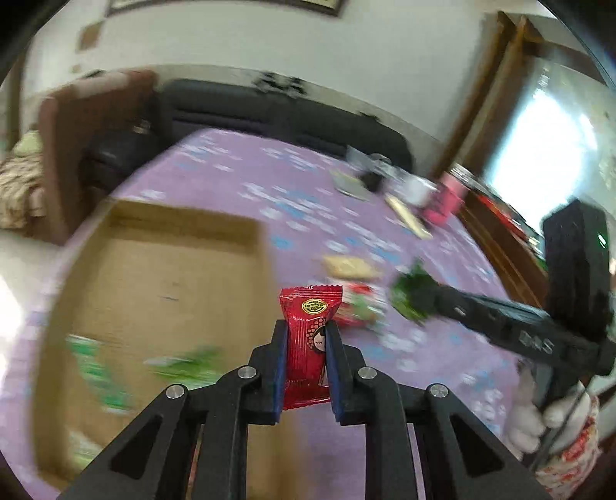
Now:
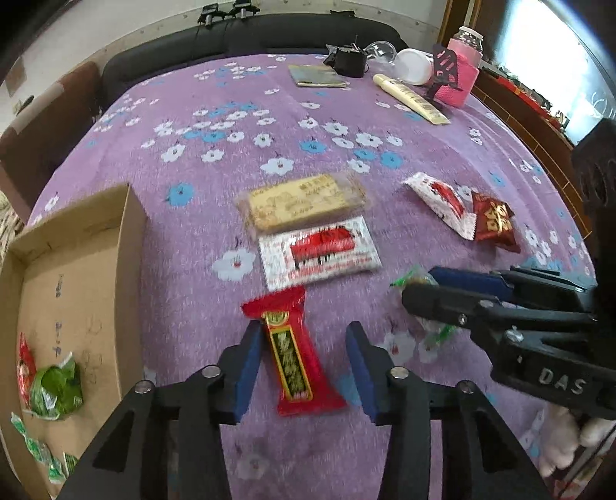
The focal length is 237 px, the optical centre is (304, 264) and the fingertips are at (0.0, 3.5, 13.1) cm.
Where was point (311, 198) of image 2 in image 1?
[355, 268]
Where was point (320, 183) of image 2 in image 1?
[359, 262]
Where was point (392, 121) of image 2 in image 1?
[395, 233]
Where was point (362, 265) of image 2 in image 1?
[375, 304]
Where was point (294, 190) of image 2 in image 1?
[348, 262]
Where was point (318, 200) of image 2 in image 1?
[359, 270]
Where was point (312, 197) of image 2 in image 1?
[356, 268]
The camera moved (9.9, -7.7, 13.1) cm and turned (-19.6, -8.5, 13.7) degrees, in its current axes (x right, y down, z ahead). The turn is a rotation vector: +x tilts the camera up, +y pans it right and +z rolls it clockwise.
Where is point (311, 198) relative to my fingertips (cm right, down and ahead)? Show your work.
Match in image 1: (355, 268)
Lens distortion: small
With the camera's turn undone = (355, 268) rotated by (19.6, 8.5, -13.7) degrees = (387, 164)
Disparity in x = 387 - 311 = 76 px
Pixels from centre = 387 - 304 = 83 px
Depth = (focal length * move right - pixels from centre * move ahead) / disparity = (237 * 9.9 - 83 * 13.1) / 76 = (2346.3 - 1087.3) / 76 = 1259 / 76 = 16.6 cm
Right of the camera ≈ 0.5 cm
Down from the camera ≈ -4.8 cm
Offset = (right, down, depth) - fingertips = (0.5, -4.8, 16.6) - (0.0, 3.5, 13.1) = (0.5, -8.3, 3.5) cm
Would the fingertips close on that exact spot? no
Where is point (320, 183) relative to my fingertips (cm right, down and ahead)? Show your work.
Match in image 1: (359, 262)
Lens distortion: small
With the camera's turn undone = (359, 262) rotated by (19.6, 8.5, -13.7) degrees = (391, 156)
Disparity in x = 391 - 320 = 71 px
Pixels from centre = 391 - 304 = 87 px
Depth = (focal length * move right - pixels from centre * move ahead) / disparity = (237 * 9.9 - 87 * 13.1) / 71 = (2346.3 - 1139.7) / 71 = 1206.6 / 71 = 17.0 cm
Right of the camera ≈ 1.2 cm
Down from the camera ≈ -6.1 cm
Offset = (right, down, depth) - fingertips = (1.2, -6.1, 17.0) - (0.0, 3.5, 13.1) = (1.2, -9.6, 3.9) cm
Would the fingertips close on that exact spot? no
